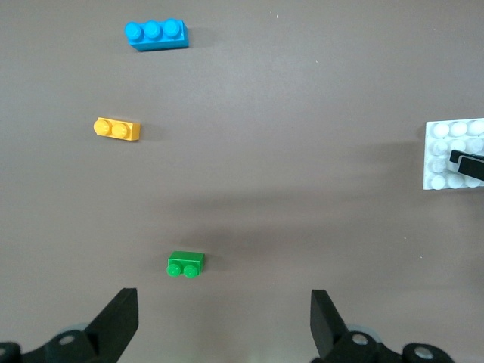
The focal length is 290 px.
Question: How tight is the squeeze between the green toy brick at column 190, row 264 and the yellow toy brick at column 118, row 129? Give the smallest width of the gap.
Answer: ~228 mm

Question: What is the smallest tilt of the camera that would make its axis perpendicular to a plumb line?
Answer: ~80 degrees

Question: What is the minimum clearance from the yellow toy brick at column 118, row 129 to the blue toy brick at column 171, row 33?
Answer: ~124 mm

